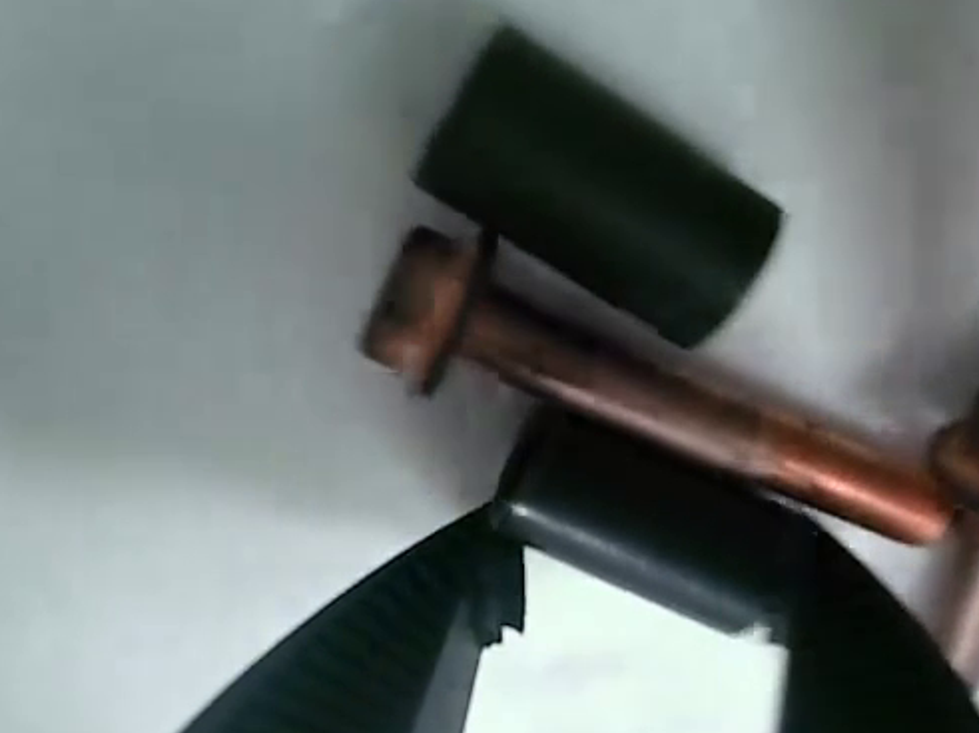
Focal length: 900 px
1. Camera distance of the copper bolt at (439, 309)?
I'd estimate 10.8 cm.
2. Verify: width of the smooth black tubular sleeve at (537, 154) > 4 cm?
nope
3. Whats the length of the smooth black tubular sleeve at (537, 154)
Best guess, 3.9 cm.
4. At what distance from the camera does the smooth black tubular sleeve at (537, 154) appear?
9.9 cm, roughly.
